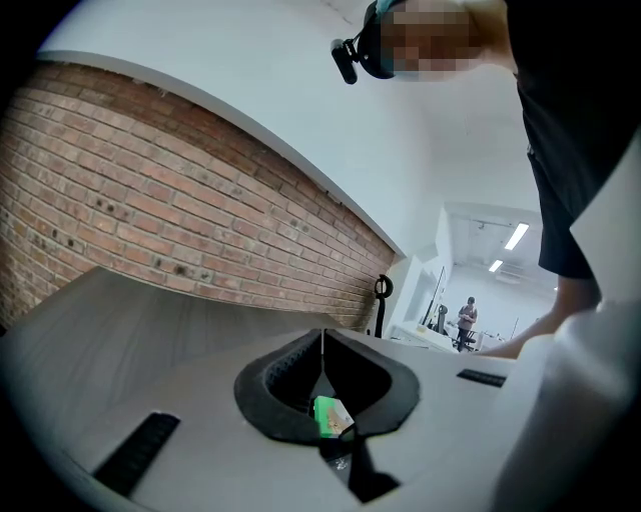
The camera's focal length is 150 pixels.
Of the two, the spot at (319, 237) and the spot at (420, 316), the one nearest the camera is the spot at (319, 237).
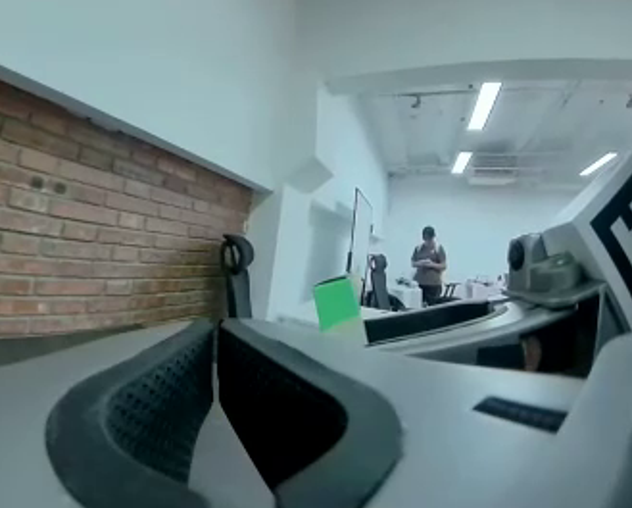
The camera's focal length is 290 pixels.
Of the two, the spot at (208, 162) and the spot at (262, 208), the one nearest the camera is the spot at (208, 162).
